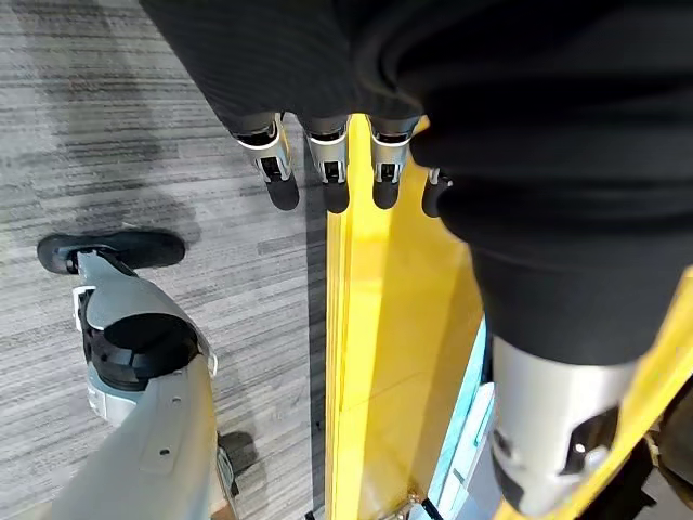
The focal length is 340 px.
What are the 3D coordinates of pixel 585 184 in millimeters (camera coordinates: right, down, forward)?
(32, -13, 47)

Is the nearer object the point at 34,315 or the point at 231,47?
the point at 231,47

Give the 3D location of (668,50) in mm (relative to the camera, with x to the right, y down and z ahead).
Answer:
(35, -25, 37)

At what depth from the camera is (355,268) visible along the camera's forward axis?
0.521m

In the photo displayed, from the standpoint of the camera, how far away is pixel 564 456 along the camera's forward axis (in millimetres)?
68

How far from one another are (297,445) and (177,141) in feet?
2.599

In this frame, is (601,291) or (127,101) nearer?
(601,291)

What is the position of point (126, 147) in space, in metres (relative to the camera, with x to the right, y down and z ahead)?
(-0.320, -0.184, 0.478)

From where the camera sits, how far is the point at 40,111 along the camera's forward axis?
0.421m

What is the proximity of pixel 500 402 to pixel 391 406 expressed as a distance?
74.1 cm

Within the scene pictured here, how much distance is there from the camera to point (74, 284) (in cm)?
51.3

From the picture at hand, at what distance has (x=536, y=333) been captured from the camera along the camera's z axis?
61mm

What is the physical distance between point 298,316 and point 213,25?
0.706 m

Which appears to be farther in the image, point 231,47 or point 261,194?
point 261,194

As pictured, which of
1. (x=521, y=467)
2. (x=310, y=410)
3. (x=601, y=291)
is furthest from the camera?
(x=310, y=410)

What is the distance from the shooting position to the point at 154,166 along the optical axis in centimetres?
50.1

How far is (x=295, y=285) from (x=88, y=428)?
1.458 feet

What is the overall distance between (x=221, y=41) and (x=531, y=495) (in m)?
0.114

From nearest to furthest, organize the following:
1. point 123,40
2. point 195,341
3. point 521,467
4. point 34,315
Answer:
1. point 521,467
2. point 195,341
3. point 123,40
4. point 34,315

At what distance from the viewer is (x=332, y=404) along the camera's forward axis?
659 mm

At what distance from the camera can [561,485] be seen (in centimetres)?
7.1

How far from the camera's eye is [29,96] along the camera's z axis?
16.19 inches

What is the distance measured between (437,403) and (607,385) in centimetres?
90.2
